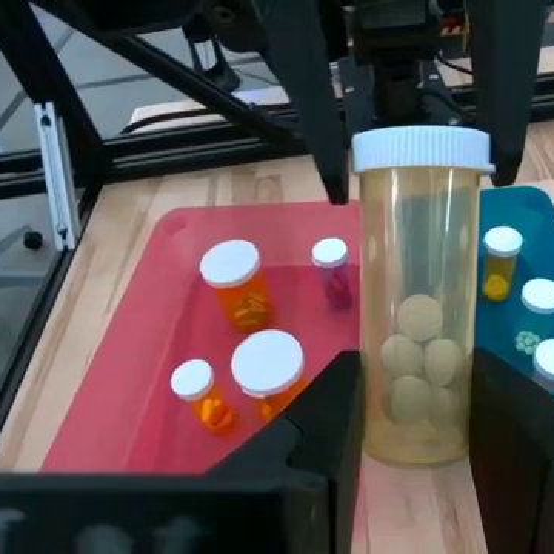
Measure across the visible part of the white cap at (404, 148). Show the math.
Actual span ≈ 2.6 cm
Edge pixels: (353, 148), (489, 150)
Span in pixels = √((489 − 353)² + (150 − 148)²) = 136 px
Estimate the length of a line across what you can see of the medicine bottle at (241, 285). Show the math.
Actual span ≈ 3.9 cm
Edge pixels: (217, 293), (264, 278)
Span in pixels = √((264 − 217)² + (293 − 278)²) = 49 px
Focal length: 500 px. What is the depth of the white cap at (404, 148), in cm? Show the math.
Distance = focal length × actual span / span in pixels = 500 × 2.6 / 136 = 9.6 cm
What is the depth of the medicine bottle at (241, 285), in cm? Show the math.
Distance = focal length × actual span / span in pixels = 500 × 3.9 / 49 = 39.8 cm
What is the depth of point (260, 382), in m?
0.31
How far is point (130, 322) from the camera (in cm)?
37.6
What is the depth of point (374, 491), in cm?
32.4
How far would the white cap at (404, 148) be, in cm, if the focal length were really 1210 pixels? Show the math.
Distance = focal length × actual span / span in pixels = 1210 × 2.6 / 136 = 23.1 cm
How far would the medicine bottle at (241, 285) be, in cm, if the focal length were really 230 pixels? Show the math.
Distance = focal length × actual span / span in pixels = 230 × 3.9 / 49 = 18.3 cm
